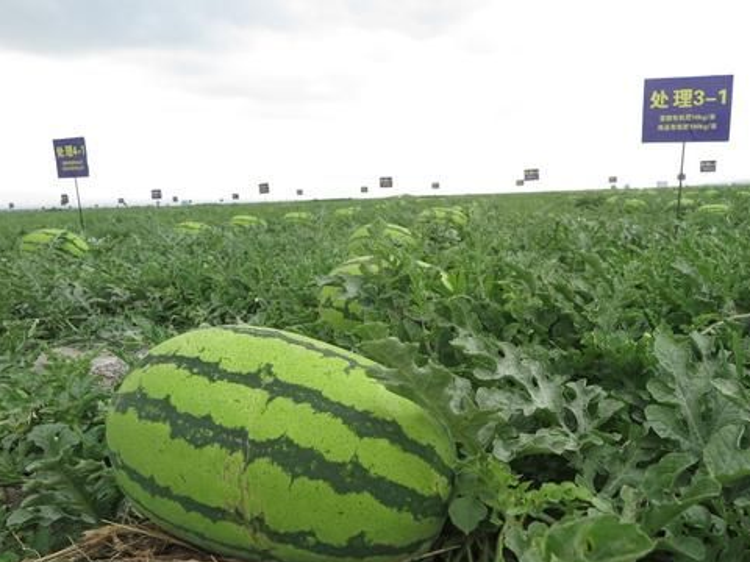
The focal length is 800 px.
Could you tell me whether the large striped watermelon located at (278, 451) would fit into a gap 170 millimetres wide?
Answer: nope
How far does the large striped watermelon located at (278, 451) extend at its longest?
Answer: roughly 381 millimetres
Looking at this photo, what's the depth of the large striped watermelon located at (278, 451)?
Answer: roughly 862 millimetres
